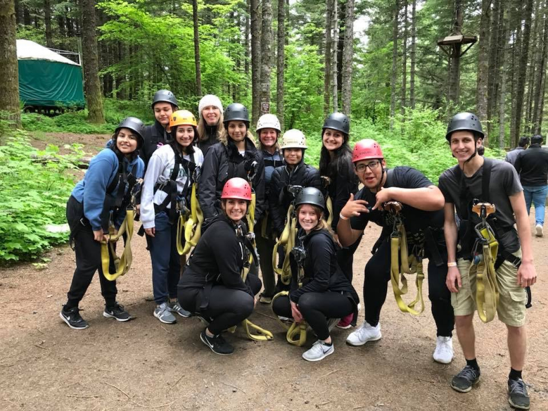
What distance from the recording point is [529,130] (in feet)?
96.7

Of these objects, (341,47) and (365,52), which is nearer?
(341,47)

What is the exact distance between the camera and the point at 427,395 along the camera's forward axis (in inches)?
128

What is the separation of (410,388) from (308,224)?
1.77 metres

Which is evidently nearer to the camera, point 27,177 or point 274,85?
point 27,177

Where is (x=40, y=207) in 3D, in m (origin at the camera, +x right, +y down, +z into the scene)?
(-4.20, 0.03, 6.75)

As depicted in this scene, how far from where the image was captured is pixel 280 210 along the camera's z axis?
473 centimetres

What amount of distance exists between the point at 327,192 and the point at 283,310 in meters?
1.49

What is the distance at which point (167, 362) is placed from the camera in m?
3.68

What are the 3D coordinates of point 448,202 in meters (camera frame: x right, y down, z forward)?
(1.57, -0.03, 3.38)

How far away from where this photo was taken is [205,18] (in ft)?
90.1

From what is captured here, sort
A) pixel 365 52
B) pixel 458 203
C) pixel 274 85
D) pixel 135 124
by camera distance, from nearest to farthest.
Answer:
pixel 458 203, pixel 135 124, pixel 274 85, pixel 365 52

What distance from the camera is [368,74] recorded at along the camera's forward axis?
29.5 metres

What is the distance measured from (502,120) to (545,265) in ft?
53.8

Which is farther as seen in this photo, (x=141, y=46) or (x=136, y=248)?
(x=141, y=46)

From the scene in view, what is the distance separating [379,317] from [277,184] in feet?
6.56

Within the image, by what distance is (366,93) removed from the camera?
29188 mm

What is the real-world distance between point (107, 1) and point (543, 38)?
95.2ft

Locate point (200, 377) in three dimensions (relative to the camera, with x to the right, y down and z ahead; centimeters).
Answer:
(-68, 158, 346)

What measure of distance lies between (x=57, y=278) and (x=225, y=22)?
21.1m

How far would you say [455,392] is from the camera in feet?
10.8

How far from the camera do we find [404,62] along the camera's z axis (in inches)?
1085

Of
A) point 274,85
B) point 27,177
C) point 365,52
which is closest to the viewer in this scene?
point 27,177
